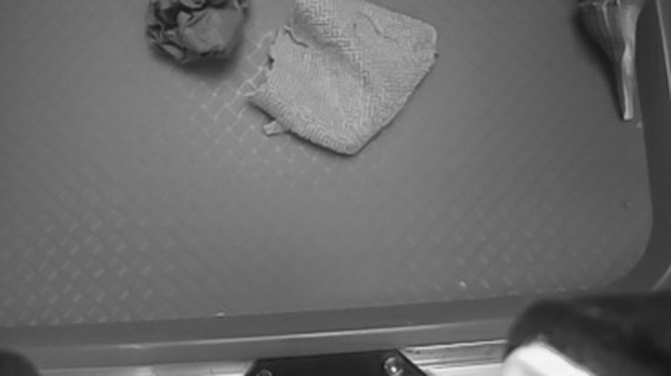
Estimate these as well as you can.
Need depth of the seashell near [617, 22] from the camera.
Judging by eye, the seashell near [617, 22] is 292 millimetres from the camera.
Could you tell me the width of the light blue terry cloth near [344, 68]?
For the light blue terry cloth near [344, 68], the width is 72 millimetres.
